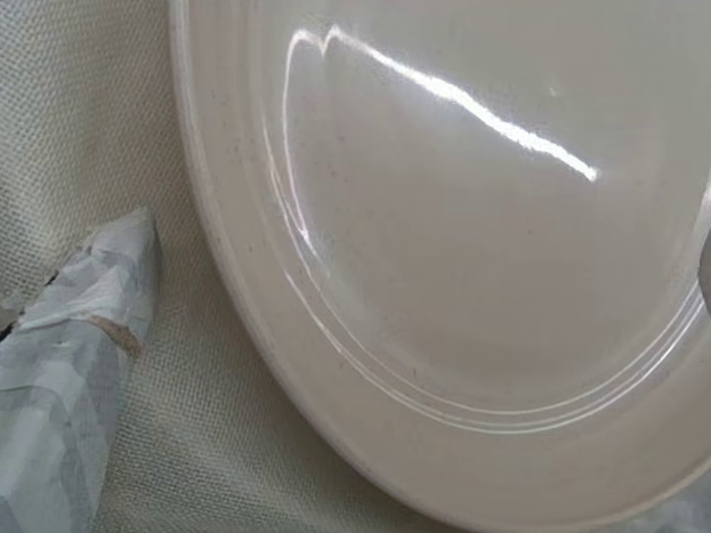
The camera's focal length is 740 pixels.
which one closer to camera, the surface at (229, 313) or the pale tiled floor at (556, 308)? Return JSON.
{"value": null}
Quick one: depth of the surface at (710, 503) in centimeters? Return JSON.
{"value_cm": 25.3}
how far away is the surface at (183, 501) from the camera in this shot
Give it in centimeters. Return JSON.
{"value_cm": 13.0}
